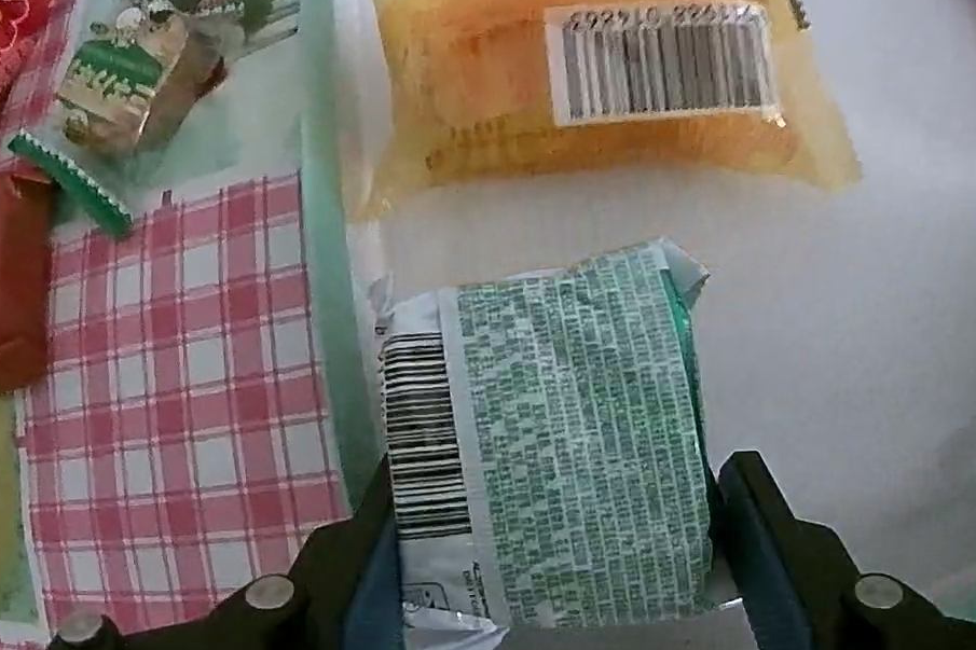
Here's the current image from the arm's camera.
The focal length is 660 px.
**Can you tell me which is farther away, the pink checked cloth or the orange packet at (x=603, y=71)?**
pink checked cloth

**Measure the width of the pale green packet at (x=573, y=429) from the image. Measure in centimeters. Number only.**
4.9

